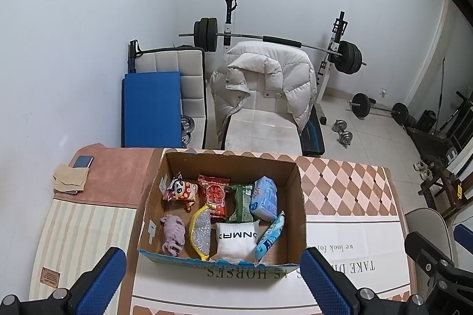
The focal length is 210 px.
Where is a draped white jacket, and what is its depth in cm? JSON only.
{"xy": [274, 77], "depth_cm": 103.0}
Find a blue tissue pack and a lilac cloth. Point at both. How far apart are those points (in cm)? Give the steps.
Blue tissue pack: at (264, 197), depth: about 49.6 cm
Lilac cloth: at (173, 234), depth: about 46.0 cm
Gap in the image plane: about 22.7 cm
Depth gap = 49.6 - 46.0 = 3.6 cm
Total distance = sqrt(gap in the image plane^2 + depth gap^2) = sqrt(22.7^2 + 3.6^2) = 23.0 cm
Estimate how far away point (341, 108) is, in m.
1.977
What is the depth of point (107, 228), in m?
0.524
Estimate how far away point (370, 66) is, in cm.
163.3
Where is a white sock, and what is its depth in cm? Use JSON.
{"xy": [237, 240], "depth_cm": 44.4}
